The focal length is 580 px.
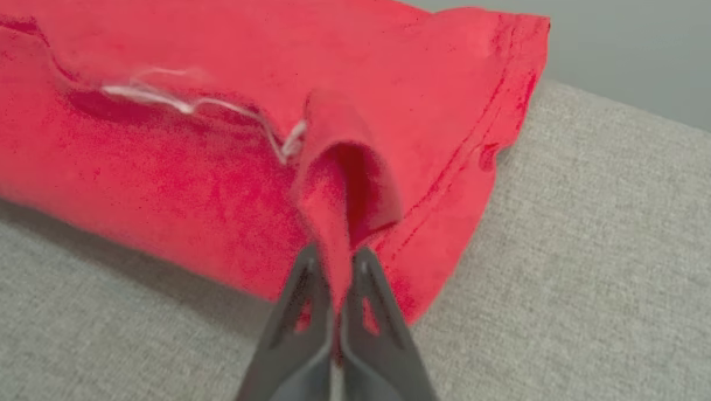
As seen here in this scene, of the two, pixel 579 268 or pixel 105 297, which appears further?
pixel 579 268

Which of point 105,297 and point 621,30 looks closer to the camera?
point 105,297

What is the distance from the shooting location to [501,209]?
0.697 feet

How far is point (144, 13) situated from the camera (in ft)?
0.745

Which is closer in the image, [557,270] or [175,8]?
[557,270]

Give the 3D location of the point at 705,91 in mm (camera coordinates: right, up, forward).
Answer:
(264, 82, 451)

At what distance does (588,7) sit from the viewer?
444mm

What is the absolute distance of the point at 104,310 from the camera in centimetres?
17.0

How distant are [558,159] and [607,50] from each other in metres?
0.273

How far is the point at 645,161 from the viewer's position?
0.798 ft

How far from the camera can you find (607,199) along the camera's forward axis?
0.224 metres

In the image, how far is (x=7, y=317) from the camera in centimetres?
16.6

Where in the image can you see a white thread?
[176,99]

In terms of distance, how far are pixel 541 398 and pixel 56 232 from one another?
6.35 inches

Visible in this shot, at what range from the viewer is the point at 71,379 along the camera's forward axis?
0.516 feet

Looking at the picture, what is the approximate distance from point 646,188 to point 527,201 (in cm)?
5.2

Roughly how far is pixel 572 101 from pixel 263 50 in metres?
0.143

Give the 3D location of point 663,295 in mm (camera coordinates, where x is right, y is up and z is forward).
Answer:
(103, -32, 198)
